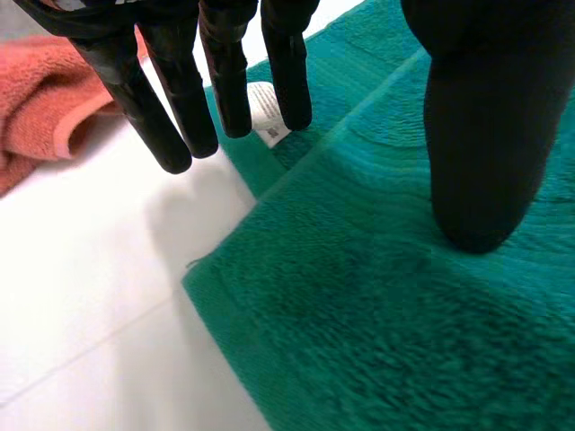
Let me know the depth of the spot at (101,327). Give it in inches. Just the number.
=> 6.3
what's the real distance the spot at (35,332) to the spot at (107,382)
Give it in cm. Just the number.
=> 4.8
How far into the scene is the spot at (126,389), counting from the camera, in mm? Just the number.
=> 143
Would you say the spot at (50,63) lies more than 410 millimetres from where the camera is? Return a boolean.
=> False
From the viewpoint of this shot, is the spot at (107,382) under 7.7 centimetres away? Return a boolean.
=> False
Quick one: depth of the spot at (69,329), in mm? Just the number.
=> 161
